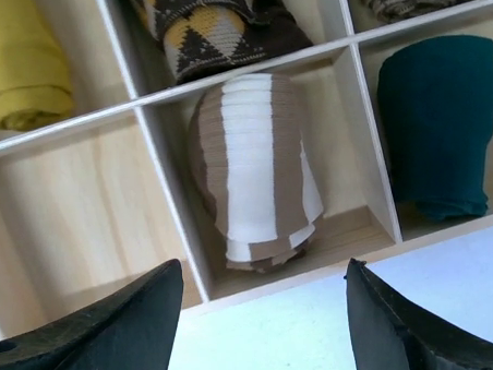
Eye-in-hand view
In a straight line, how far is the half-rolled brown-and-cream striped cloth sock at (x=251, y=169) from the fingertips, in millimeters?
73 millimeters.
